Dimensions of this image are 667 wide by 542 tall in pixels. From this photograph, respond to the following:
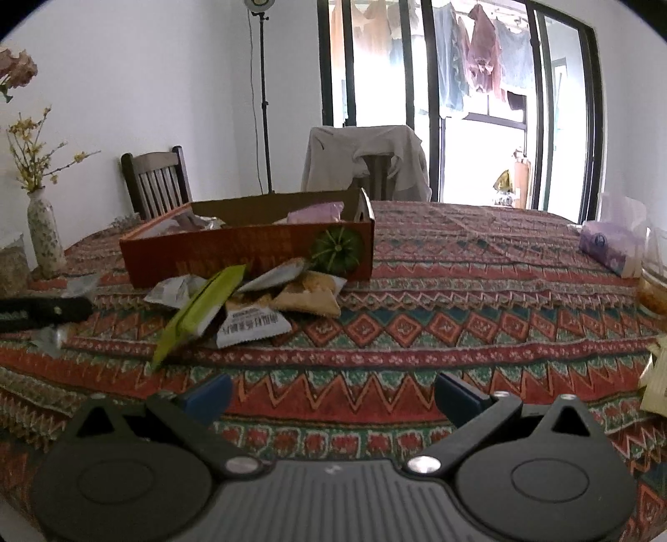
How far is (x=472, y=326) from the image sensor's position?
0.262 m

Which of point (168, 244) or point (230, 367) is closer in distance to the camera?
point (230, 367)

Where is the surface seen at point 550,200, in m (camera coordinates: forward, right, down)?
(2.005, 1.782, -0.832)

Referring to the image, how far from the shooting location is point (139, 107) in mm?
819

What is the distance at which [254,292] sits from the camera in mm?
296

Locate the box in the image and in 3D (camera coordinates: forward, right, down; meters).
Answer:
(250,254), at (0.336, -0.093, -0.052)

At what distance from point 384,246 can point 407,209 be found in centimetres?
27.8

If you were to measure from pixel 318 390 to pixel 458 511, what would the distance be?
169 millimetres

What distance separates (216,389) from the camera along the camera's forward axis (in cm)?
10.7

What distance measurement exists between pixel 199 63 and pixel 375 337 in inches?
68.40

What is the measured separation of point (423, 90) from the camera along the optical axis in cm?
172.3

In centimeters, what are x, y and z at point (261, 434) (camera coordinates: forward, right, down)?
(17.2, -4.4, 8.1)

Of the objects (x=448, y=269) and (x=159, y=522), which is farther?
(x=448, y=269)

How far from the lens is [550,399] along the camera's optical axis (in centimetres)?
17.3

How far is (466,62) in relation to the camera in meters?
1.944

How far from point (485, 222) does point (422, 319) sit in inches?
16.72

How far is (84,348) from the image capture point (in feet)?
0.803

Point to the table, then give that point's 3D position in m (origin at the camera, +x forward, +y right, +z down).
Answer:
[459,292], at (0.317, 0.135, -0.009)

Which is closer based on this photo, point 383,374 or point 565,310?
point 383,374

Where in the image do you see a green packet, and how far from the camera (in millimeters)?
(196, 313), 243 millimeters
